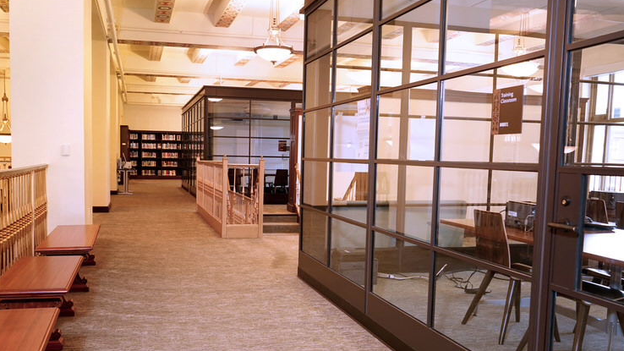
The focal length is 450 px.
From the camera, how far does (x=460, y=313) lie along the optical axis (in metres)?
2.85

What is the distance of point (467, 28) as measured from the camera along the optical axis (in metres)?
2.46

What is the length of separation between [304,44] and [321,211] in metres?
1.80

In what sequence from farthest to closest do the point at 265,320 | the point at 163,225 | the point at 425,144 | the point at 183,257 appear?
the point at 163,225, the point at 183,257, the point at 265,320, the point at 425,144

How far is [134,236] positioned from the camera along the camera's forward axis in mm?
6399

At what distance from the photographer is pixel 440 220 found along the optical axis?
266 centimetres

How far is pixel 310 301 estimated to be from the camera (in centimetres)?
393

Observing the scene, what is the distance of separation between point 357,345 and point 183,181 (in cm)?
1279

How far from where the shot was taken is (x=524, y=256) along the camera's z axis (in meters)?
2.11

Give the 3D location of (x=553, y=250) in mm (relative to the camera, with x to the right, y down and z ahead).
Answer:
(979, 305, 1914)

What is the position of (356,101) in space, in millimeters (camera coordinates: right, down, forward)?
(350, -592, 3617)

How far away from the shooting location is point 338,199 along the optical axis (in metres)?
3.92

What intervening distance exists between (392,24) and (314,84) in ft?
4.62

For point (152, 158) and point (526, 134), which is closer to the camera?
point (526, 134)

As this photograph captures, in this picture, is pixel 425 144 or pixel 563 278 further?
pixel 425 144

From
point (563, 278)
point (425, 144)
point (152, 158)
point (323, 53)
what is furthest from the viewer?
point (152, 158)

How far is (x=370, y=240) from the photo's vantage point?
11.0 ft

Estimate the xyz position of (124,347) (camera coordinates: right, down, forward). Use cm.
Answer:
(-121, 111, 284)

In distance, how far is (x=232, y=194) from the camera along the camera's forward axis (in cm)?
717

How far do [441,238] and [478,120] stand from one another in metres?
0.70

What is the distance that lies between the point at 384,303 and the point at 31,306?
2.50 meters

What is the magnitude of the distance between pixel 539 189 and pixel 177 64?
447 inches

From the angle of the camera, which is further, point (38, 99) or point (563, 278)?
point (38, 99)
